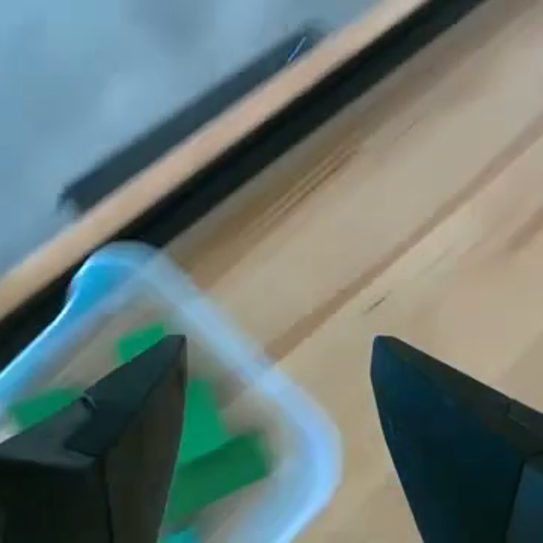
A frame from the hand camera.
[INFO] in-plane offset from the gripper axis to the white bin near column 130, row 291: left: 0.077 m, down: 0.051 m
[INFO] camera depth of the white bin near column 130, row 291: 0.286 m
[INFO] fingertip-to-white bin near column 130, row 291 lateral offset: left: 0.077 m
